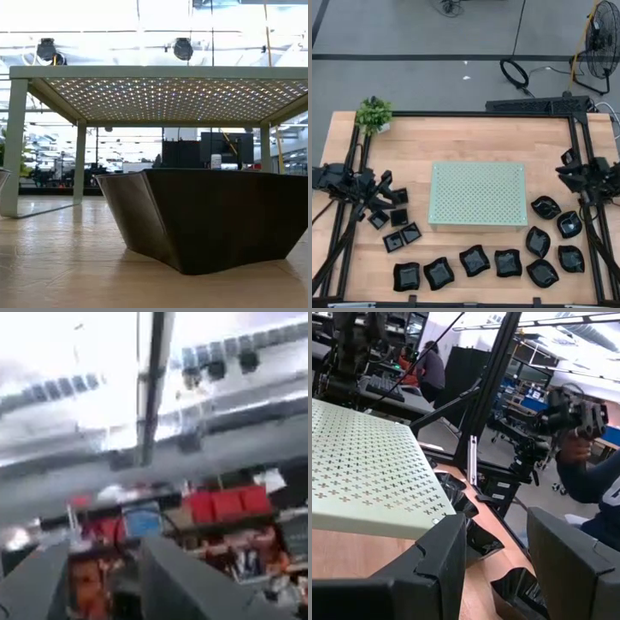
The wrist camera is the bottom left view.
How much depth separates point column 185, row 593 from the ceiling at column 35, row 326?
1. 2.0 m 2. 4.8 m 3. 7.3 m 4. 3.1 m
Answer: 4
Can you estimate how far point column 197, row 315 is from the ceiling at column 35, row 326?
1. 1.2 m 2. 0.2 m 3. 0.6 m 4. 0.3 m
Answer: 1
Point column 30, row 323 is how far from the camera?
1. 3.2 m 2. 1.9 m
Answer: 1
Point column 241, row 390 is how far from point column 167, row 414?
1. 0.7 m 2. 0.4 m 3. 1.2 m 4. 2.2 m
Answer: 1
Find the distance between point column 167, row 414 and the camera.
1. 4.5 m 2. 2.4 m
Answer: 1
Say the depth of point column 197, row 443.
1. 2.8 m 2. 4.7 m 3. 8.1 m 4. 13.8 m
Answer: 2
